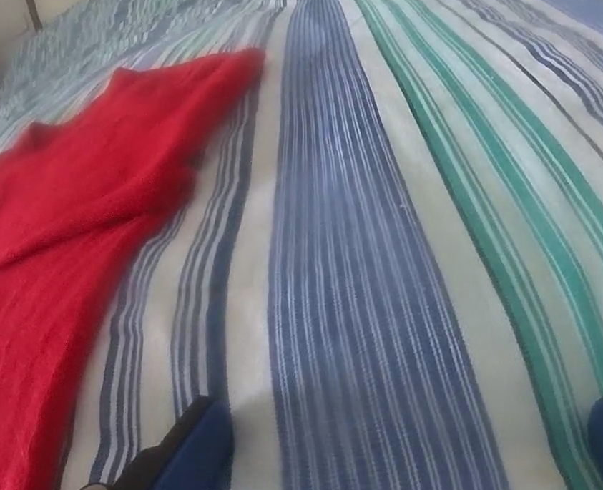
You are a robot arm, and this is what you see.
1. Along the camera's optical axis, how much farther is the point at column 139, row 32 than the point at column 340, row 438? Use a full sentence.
The point at column 139, row 32 is farther from the camera than the point at column 340, row 438 by 0.895 m.
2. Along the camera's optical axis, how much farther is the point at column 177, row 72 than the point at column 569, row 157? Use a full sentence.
The point at column 177, row 72 is farther from the camera than the point at column 569, row 157 by 0.178 m.
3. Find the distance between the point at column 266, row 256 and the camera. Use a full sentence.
The depth of the point at column 266, row 256 is 0.149 m.
